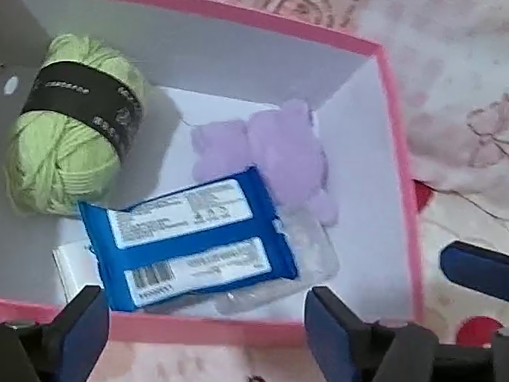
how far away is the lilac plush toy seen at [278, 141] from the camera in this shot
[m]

Close to 0.405 m.

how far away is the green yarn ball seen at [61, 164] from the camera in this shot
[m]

Close to 0.318 m.

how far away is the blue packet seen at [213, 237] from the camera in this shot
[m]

Close to 0.342 m.

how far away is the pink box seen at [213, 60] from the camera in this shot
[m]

Close to 0.401 m.

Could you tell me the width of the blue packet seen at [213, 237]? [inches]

That'd be about 2.6 in.

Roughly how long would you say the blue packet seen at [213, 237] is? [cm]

It measures roughly 11.9 cm.

